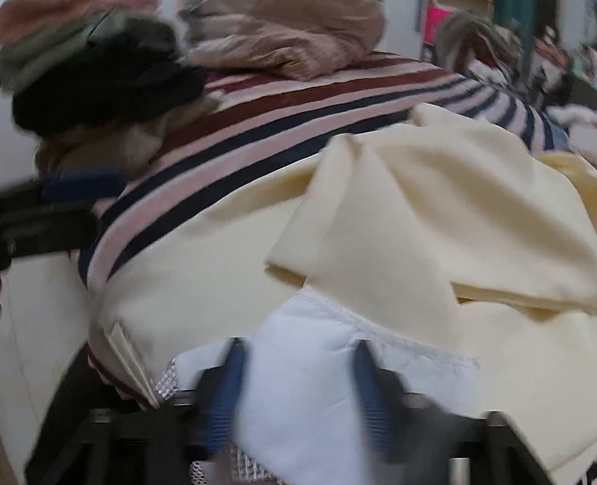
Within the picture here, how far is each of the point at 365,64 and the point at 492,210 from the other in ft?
2.66

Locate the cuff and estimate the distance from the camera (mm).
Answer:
(303,374), 112 mm

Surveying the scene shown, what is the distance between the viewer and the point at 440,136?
0.18m

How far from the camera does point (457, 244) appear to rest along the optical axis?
163 millimetres

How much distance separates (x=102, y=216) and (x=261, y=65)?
50.6cm

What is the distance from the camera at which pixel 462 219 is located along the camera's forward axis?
0.17 metres

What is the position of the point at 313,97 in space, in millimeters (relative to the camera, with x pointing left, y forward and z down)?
(-26, 444, -253)

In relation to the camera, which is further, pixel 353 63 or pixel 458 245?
pixel 353 63

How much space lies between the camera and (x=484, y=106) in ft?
1.93

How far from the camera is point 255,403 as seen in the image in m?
0.10

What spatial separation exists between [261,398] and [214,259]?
0.324ft

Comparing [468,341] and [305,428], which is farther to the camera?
[468,341]

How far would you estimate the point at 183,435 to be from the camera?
0.191 ft

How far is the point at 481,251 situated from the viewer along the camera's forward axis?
15.6 cm

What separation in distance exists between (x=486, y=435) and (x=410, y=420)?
2.5 cm

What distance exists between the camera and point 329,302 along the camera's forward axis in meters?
0.14

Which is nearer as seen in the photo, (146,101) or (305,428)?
(305,428)

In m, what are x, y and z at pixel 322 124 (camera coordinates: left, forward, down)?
(-0.031, 0.348, -0.156)
